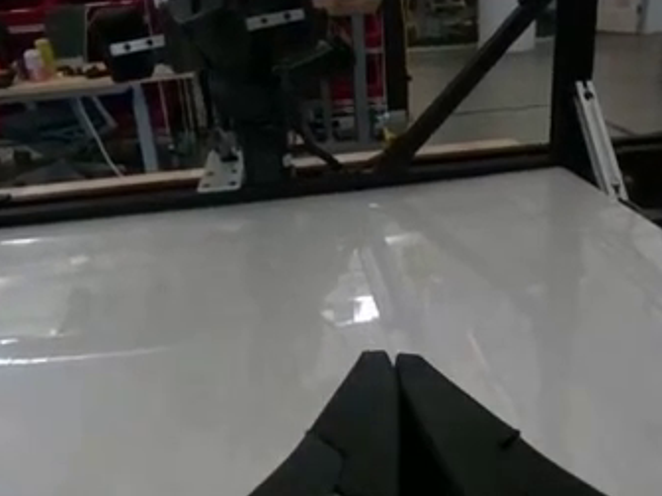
Checking the surface at 427,380 against the surface at 178,346, the one with less depth is the surface at 427,380.
The scene depth at the surface at 613,230 is 59.5 cm.
Subtracting the depth of the surface at 581,451 from that of the surface at 147,99 gives 259.7 cm.
The distance separating the surface at 178,346 and the surface at 473,413 is roughly 41.7 cm.
Relative to the camera, the surface at 473,413 sits at a depth of 8.0 cm.
From the look of it, the surface at 151,390 is 42.5 cm from the camera.
